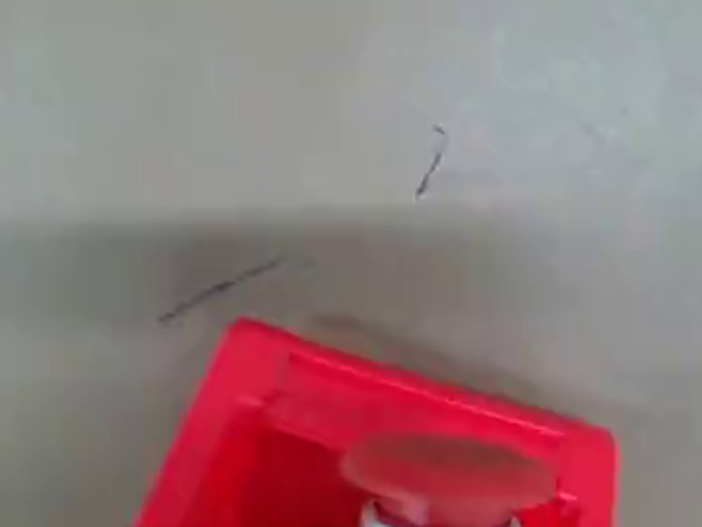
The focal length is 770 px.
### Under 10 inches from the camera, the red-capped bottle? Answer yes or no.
Yes

